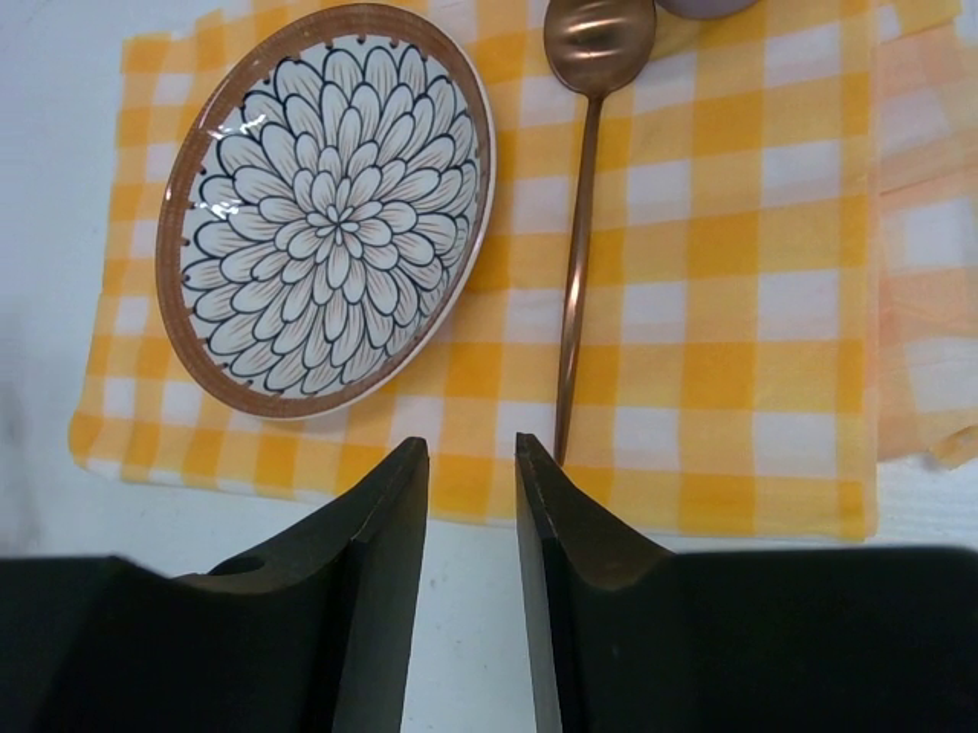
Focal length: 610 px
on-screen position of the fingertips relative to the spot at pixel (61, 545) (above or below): above
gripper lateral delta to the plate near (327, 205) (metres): left 0.08
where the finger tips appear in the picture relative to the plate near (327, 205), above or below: below
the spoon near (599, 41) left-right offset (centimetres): right 5
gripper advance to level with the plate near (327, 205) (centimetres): 19
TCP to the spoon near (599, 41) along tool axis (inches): 7
